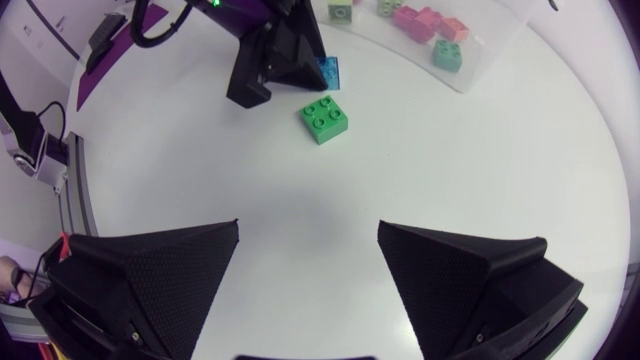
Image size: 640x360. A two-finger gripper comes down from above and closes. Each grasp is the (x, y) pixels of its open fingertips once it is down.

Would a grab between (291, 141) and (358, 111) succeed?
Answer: Yes

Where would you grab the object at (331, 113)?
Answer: [[298, 137], [349, 109]]

